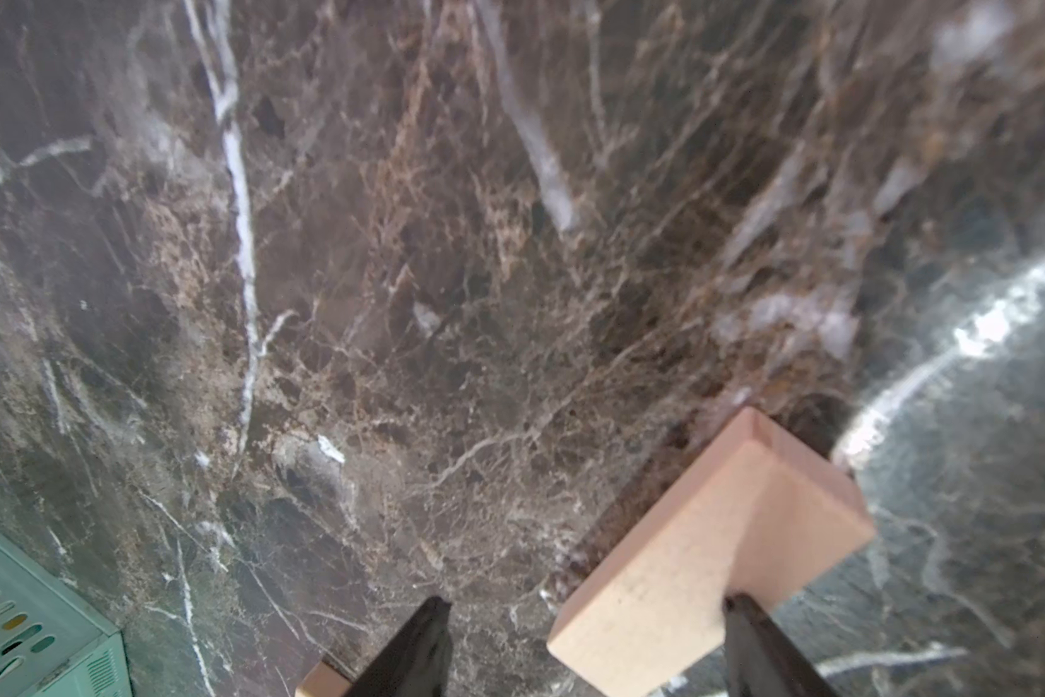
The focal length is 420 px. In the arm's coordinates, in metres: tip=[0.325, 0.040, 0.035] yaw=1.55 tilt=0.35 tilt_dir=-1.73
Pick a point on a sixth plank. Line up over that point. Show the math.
Sixth plank: at (705, 557)
Where the gripper would land: (603, 582)
Offset right in the picture ≈ 0.023 m
Offset up in the picture ≈ 0.015 m
Picture right, in the arm's axes = (cos(yaw), sin(yaw)) = (cos(1.55), sin(1.55)) = (0.021, 1.000)
Picture up, in the arm's axes = (-sin(yaw), cos(yaw)) = (-1.000, 0.021)
Move = offset right * picture right + offset up * picture up = 0.023 * (0.021, 1.000) + 0.015 * (-1.000, 0.021) = (-0.015, 0.023) m
Target = tip + move = (0.325, 0.040) + (-0.015, 0.023) = (0.310, 0.063) m
Distance to move = sqrt((-0.015)^2 + 0.023^2) = 0.027 m
Already lined up (within 0.02 m)? 0.027 >= 0.02, so no
